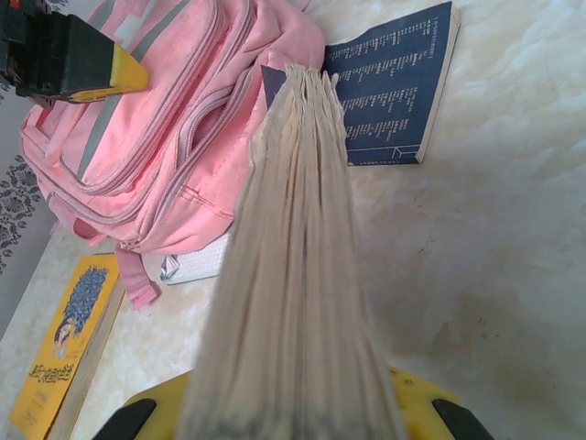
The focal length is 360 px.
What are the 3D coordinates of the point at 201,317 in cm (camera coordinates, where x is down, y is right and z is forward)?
(8.2, -8.0, 31.5)

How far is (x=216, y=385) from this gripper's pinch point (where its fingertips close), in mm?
33

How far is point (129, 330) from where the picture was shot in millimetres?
377

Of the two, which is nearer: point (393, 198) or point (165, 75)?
point (393, 198)

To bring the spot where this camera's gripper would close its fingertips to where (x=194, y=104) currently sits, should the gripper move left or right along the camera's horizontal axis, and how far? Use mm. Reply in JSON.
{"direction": "left", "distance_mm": 79}

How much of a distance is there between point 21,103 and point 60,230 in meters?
0.292

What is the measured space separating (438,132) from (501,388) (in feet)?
0.531

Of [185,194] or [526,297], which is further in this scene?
[185,194]

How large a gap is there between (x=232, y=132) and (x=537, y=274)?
223 mm

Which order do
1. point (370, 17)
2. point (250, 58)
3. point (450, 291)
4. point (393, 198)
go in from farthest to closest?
point (370, 17), point (250, 58), point (393, 198), point (450, 291)

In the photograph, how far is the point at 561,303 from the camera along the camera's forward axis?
0.165 m

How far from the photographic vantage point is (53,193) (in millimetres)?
413

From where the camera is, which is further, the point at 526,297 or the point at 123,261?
the point at 123,261

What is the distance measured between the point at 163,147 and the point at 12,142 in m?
0.602

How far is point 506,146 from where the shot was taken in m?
0.214

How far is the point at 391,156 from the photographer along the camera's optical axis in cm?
25.4

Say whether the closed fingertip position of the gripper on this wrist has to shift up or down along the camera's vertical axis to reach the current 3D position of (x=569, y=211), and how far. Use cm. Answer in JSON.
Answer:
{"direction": "up", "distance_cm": 4.2}

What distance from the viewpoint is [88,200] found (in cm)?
35.8

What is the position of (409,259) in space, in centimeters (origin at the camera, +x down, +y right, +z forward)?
(2.2, 7.1, 22.1)

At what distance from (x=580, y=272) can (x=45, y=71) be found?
37.3cm

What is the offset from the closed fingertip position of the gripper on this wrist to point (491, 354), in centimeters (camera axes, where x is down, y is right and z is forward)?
(2.8, 9.6, 8.0)

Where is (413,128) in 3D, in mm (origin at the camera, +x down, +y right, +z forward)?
(-67, 84, 251)

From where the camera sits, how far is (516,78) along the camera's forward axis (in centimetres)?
22.9

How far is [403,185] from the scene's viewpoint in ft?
0.809

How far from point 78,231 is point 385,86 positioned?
37.1 cm

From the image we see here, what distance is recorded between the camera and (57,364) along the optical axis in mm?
411

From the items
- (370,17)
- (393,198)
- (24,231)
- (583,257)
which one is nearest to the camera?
(583,257)
